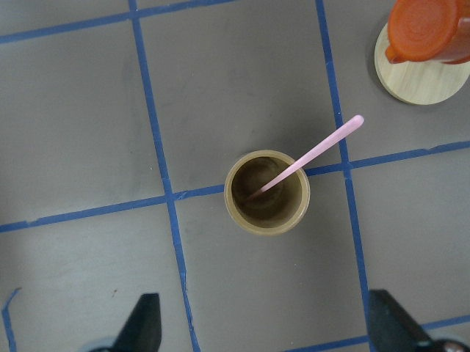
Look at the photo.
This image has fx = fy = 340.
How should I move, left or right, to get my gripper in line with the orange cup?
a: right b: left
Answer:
a
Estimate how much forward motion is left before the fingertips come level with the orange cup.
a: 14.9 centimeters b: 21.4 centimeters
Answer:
a
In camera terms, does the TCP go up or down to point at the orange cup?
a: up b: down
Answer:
a
